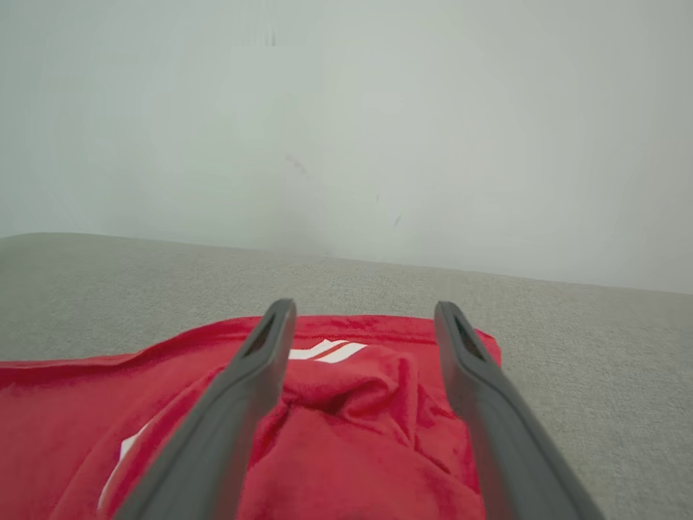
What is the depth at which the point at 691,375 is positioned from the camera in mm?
221

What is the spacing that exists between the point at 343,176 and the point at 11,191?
0.748 m

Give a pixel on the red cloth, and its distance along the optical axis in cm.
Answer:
(354,412), 15.6 cm

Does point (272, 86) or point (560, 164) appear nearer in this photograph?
point (560, 164)

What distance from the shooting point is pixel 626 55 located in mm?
409

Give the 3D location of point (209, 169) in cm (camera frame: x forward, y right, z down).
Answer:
(62.8, -23.1, -15.3)

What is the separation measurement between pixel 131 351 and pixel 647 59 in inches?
24.29

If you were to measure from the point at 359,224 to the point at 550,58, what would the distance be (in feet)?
1.112

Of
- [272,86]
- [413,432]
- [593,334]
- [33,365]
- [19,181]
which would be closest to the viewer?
[413,432]

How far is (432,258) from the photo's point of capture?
1.890 ft

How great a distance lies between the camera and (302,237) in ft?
2.069

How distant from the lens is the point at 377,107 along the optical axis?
51.4cm

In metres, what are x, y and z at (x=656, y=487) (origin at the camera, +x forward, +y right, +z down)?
(0.153, 0.156, 0.114)

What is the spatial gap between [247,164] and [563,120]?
1.544 ft

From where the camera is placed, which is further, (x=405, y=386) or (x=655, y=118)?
(x=655, y=118)

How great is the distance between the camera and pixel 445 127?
498 mm

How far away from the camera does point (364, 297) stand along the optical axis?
32.0cm

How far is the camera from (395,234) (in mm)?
580
